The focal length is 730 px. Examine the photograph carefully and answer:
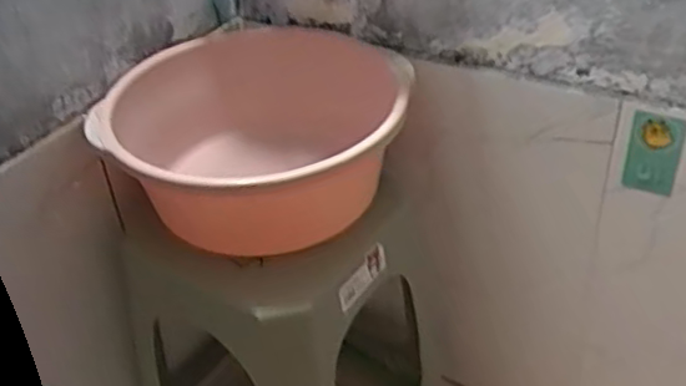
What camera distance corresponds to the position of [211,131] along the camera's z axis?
1.007 metres

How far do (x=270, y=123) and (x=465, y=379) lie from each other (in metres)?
0.570

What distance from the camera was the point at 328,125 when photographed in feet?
3.287

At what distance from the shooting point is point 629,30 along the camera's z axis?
2.622 ft

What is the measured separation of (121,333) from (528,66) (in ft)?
1.987

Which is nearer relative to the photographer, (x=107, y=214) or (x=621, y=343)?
(x=107, y=214)

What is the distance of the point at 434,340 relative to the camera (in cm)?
123.0

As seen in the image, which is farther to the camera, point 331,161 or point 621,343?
point 621,343

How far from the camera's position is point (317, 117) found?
1.003 metres

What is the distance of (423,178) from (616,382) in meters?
0.434

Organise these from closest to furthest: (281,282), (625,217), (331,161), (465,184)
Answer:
(331,161) → (281,282) → (625,217) → (465,184)

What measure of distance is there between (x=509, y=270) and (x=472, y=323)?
129mm

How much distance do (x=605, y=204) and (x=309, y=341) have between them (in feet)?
1.377

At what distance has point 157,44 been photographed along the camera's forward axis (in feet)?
3.186

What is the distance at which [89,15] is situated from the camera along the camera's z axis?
2.903ft

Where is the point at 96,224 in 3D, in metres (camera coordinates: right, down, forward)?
(-0.287, 0.037, 0.845)

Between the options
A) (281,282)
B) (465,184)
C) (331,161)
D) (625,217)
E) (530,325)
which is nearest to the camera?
(331,161)

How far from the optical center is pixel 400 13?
0.939m

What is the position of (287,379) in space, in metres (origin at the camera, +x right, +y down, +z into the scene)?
(-0.066, 0.222, 0.865)

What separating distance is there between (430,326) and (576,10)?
60.1cm

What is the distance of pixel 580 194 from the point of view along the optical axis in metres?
0.956

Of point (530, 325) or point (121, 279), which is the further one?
point (530, 325)

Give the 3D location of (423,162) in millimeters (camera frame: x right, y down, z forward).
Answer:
(118, -45, 1067)
